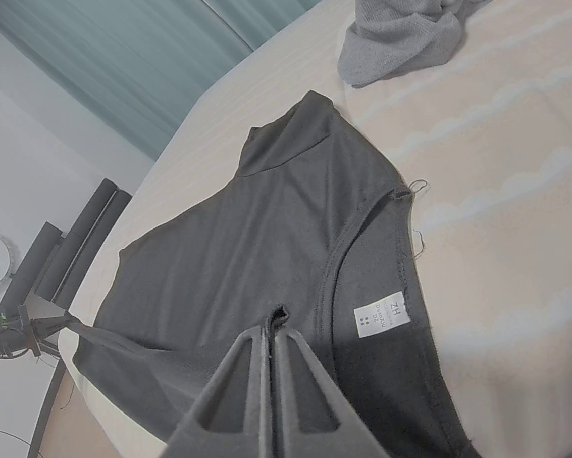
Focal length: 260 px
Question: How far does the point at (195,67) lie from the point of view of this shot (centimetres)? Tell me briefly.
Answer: I'd estimate 154.4 cm.

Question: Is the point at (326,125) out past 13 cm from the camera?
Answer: yes

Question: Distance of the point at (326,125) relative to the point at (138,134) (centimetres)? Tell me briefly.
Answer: I get 257.7 cm.

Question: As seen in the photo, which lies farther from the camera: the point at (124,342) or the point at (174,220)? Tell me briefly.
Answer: Looks like the point at (174,220).

